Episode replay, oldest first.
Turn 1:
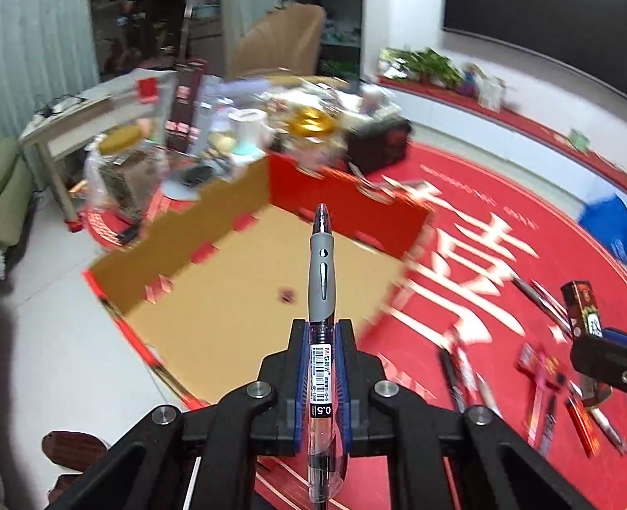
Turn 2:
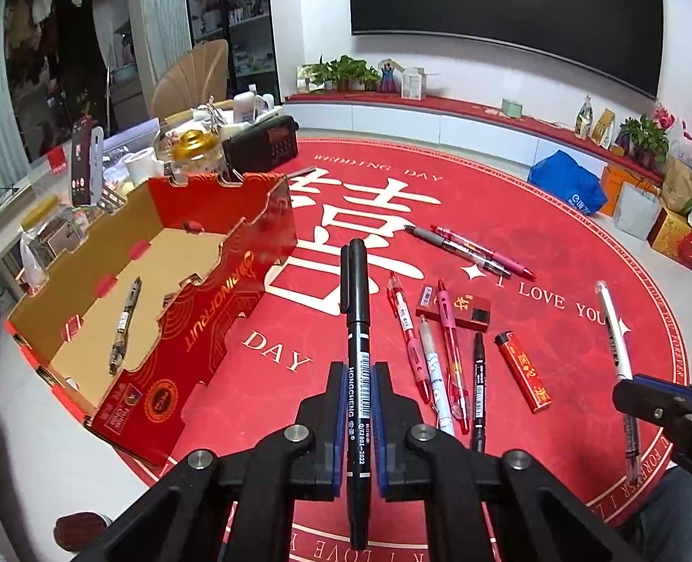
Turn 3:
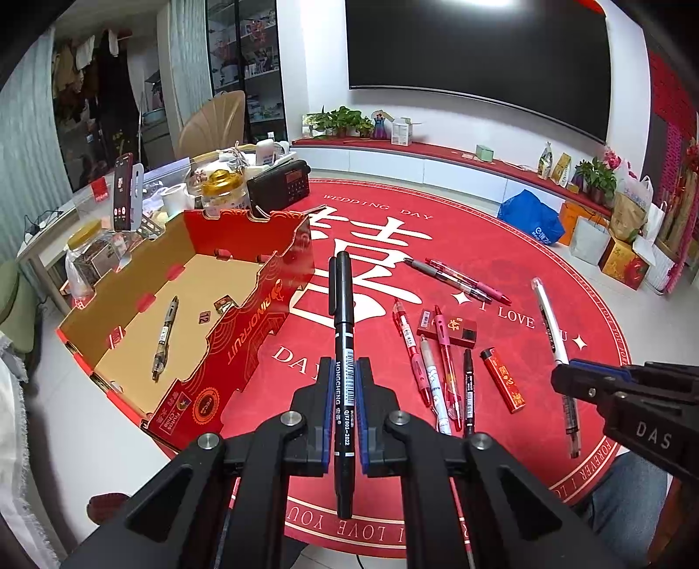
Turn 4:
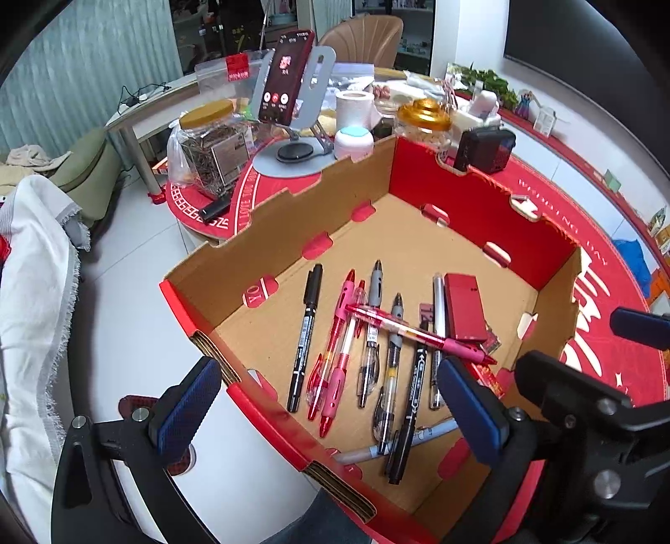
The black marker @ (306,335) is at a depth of 21.3cm.
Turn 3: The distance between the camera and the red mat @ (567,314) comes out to 29.7cm.
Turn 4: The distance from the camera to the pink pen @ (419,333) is 19.8cm.
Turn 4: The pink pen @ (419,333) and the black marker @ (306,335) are 9.4cm apart.
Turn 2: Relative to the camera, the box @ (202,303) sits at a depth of 22.0cm.
